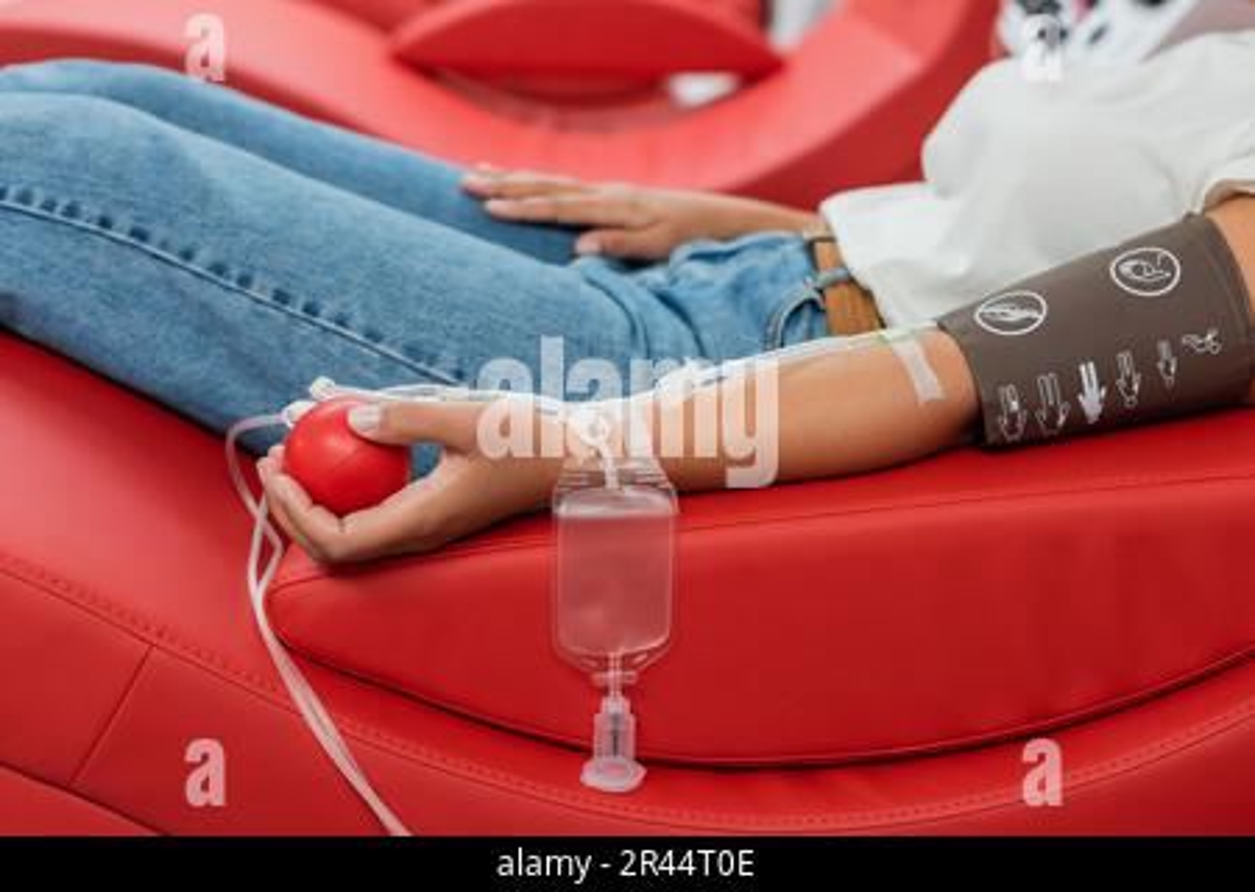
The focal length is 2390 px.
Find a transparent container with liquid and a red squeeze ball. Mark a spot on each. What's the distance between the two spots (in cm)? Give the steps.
Transparent container with liquid: pixel (614, 595), depth ≈ 122.2 cm
Red squeeze ball: pixel (341, 461), depth ≈ 119.3 cm
Offset across the image ≈ 15.2 cm
Depth offset = 122.2 - 119.3 = 2.9 cm
Distance = sqrt(offset across the image^2 + depth offset^2) = sqrt(15.2^2 + 2.9^2) = 15.5 cm
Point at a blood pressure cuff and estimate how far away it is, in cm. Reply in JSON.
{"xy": [1111, 338], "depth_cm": 123.2}
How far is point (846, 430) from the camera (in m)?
1.23
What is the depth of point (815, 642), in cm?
122.7
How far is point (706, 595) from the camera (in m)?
1.22
